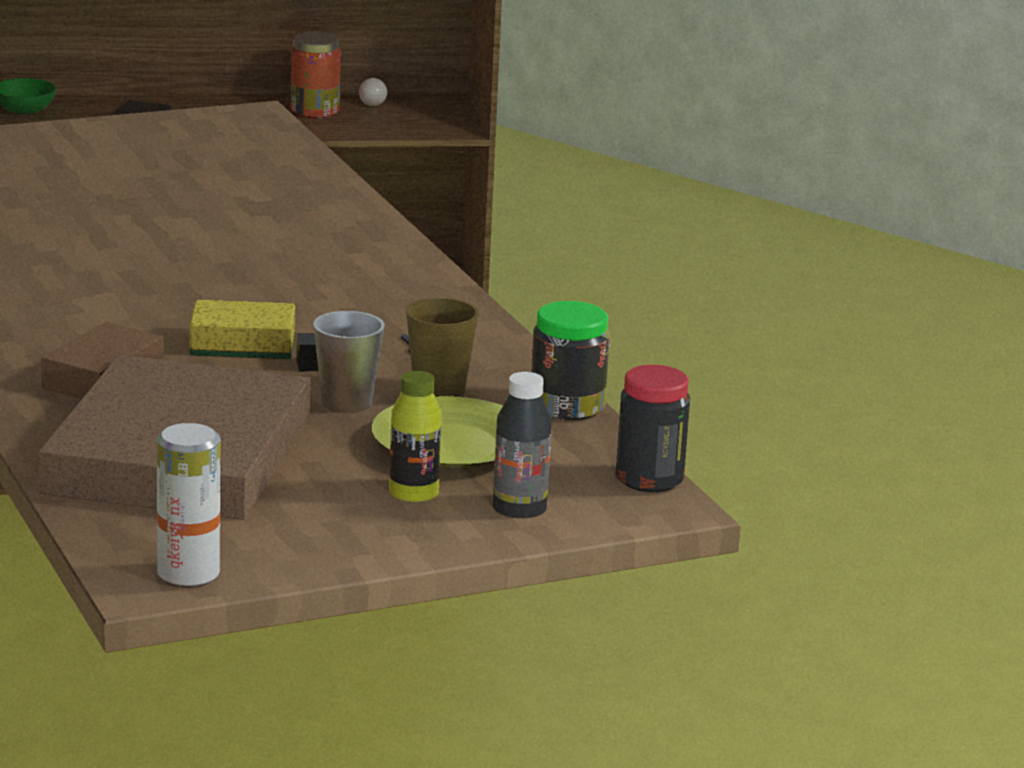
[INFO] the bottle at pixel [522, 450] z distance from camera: 8.7 ft
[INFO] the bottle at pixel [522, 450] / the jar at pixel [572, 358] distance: 0.7 ft
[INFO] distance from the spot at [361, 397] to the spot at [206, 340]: 0.7 ft
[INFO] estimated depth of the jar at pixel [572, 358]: 9.3 ft
